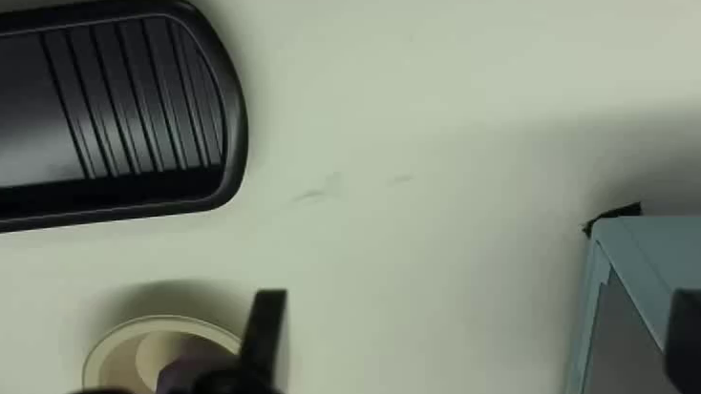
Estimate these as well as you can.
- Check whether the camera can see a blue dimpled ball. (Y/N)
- N
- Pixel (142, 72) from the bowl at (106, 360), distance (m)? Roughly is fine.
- 0.23 m
